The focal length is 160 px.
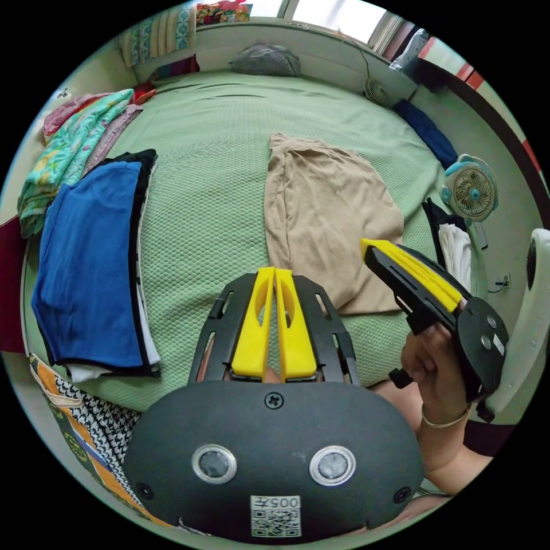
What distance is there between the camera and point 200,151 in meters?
0.242

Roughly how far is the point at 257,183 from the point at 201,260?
0.516 feet

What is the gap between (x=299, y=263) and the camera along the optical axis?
9.04 inches

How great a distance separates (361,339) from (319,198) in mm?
248

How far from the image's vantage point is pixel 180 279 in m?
0.200

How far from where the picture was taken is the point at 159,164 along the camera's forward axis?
0.228 metres

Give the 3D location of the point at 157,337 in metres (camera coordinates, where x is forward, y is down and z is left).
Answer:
(0.190, 0.086, 0.178)

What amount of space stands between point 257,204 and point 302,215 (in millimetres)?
72

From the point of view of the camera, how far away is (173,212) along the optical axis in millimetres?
209

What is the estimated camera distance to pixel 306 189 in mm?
251

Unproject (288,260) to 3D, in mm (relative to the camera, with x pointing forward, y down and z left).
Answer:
(226, -28, -16)

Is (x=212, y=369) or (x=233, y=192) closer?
(x=212, y=369)

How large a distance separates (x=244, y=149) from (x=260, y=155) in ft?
0.121

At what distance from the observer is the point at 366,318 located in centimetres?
24.3

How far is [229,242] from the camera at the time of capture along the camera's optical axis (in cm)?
21.9

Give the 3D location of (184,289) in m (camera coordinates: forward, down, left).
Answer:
(0.199, 0.013, 0.127)

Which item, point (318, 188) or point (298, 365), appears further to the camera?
point (318, 188)

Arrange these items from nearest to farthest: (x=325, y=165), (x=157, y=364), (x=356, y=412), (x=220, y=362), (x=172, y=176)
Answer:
(x=356, y=412)
(x=220, y=362)
(x=157, y=364)
(x=172, y=176)
(x=325, y=165)

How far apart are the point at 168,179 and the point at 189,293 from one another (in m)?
0.220

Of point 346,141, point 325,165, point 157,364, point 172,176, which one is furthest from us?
point 346,141

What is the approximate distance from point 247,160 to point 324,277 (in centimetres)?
25.5

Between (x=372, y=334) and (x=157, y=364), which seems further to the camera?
(x=372, y=334)

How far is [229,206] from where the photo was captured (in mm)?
226
